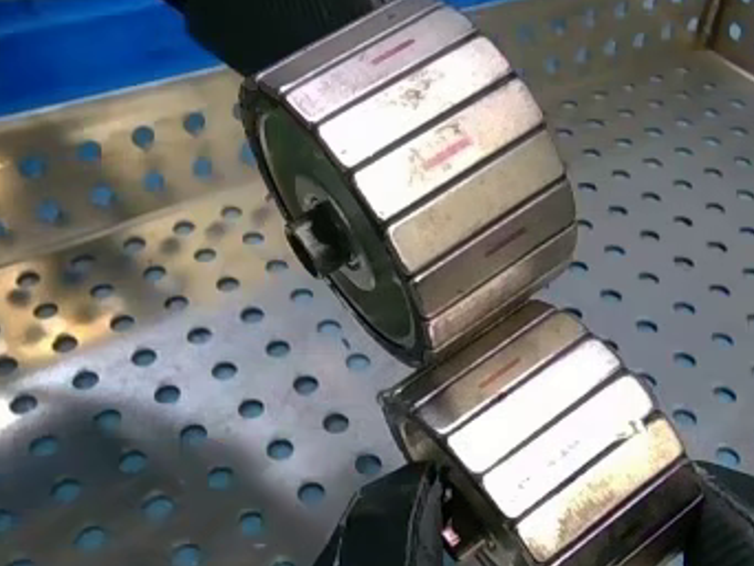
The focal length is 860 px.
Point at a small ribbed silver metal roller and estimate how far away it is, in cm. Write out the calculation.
Location: (411, 161)
Opposite edges: (338, 31), (491, 319)
Span in the image = sqrt((491 - 338)**2 + (319 - 31)**2) = 326 px
Physical span ~ 3.5 cm
Distance from the camera = focal length * physical span / span in the image = 860 * 3.5 / 326 = 9.2 cm
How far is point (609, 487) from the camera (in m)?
0.091
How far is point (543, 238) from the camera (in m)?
0.096
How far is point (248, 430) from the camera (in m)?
0.200
